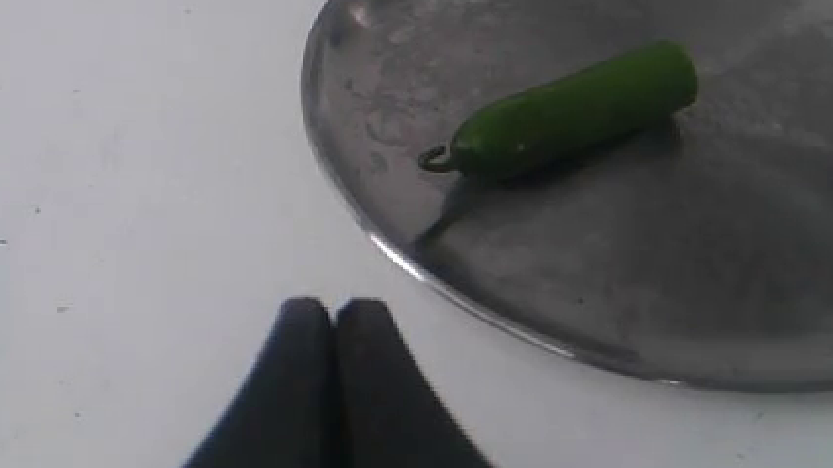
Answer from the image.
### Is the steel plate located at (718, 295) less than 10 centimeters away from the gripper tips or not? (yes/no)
No

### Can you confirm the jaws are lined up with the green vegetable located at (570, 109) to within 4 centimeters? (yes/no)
No

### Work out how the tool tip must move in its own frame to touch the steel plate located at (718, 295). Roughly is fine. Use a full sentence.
The TCP reaches the steel plate located at (718, 295) after a tool-frame translation of 0.11 meters right, 0.07 meters down and 0.14 meters forward.

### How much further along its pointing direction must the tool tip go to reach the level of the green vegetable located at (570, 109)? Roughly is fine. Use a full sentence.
In the gripper's forward direction, the gap from the tips to the green vegetable located at (570, 109) measures 0.19 meters.

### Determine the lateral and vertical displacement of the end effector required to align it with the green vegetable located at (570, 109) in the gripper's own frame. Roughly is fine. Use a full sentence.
To center the green vegetable located at (570, 109) on the tool axis, the gripper moves 0.08 meters right and 0.04 meters down.

